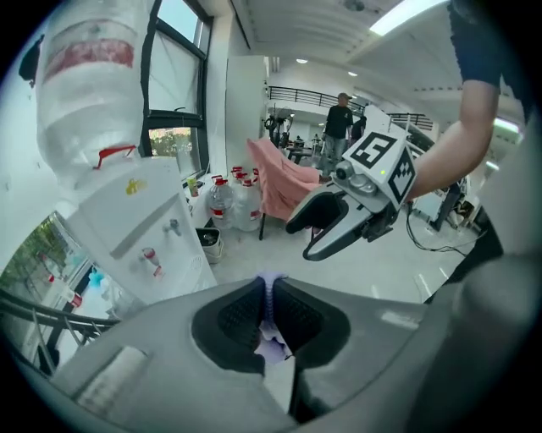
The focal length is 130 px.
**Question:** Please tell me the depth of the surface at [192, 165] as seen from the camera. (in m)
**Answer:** Measured from the camera, the surface at [192, 165] is 1.412 m away.

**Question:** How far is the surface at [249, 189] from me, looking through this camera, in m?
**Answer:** The distance between the lens and the surface at [249, 189] is 1.078 m.

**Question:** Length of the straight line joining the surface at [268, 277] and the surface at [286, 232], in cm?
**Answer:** Between the surface at [268, 277] and the surface at [286, 232], the distance is 122.4 cm.

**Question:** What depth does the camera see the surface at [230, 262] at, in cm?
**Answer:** From where the picture was taken, the surface at [230, 262] is about 96.2 cm away.

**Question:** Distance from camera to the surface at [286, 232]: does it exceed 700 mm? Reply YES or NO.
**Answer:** YES

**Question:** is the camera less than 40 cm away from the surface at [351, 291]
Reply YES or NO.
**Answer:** NO

